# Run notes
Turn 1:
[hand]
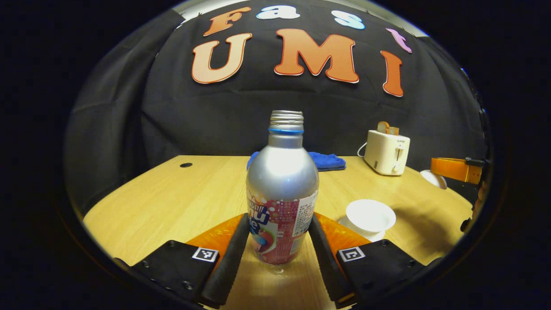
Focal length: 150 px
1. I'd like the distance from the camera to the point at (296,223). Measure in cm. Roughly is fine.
10 centimeters
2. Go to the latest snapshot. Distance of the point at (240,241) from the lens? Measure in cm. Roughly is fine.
10 centimeters
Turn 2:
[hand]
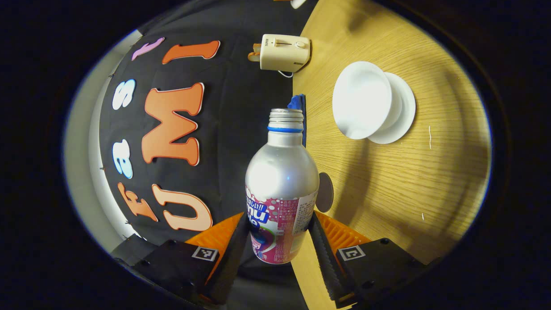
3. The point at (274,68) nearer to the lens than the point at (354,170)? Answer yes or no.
no
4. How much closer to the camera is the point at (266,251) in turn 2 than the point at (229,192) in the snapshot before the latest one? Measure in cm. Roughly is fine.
21 centimeters
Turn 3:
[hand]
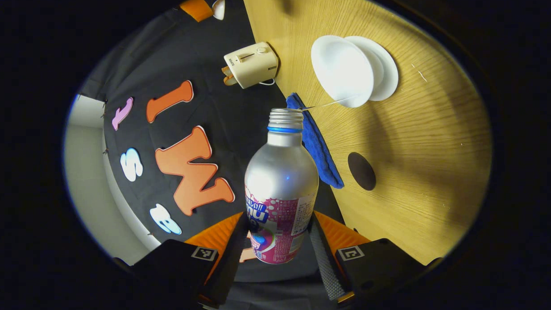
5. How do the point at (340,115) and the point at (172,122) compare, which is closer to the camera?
the point at (340,115)
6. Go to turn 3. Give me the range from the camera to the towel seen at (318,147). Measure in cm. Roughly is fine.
41 centimeters
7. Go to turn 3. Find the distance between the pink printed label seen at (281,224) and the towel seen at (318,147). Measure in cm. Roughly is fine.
35 centimeters
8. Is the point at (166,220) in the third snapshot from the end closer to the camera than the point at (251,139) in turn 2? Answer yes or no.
yes
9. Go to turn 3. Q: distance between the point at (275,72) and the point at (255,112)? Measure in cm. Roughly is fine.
22 centimeters
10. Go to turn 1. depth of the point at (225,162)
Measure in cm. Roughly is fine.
54 centimeters
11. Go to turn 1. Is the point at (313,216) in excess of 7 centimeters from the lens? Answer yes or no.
yes
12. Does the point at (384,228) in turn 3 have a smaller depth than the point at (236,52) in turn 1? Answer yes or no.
yes
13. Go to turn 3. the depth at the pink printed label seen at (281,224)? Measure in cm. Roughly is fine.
10 centimeters
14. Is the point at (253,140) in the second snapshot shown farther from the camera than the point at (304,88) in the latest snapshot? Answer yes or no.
yes
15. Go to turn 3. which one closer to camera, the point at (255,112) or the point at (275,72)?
the point at (275,72)
